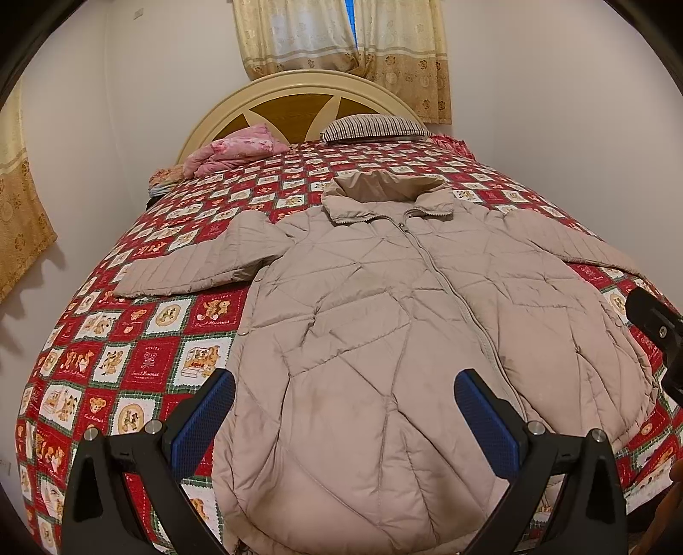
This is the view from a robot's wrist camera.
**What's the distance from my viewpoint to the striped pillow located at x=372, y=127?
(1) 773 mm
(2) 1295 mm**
(2)

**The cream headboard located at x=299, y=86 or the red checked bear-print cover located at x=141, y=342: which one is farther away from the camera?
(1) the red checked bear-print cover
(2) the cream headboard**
(2)

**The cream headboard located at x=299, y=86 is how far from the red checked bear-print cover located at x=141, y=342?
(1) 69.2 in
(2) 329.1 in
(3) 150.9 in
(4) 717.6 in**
(1)

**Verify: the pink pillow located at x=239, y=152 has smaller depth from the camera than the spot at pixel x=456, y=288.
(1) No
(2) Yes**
(1)

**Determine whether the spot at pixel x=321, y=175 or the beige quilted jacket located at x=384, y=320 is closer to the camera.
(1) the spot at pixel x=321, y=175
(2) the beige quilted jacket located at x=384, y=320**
(2)

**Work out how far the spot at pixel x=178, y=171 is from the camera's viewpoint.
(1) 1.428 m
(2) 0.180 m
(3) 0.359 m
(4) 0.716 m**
(1)

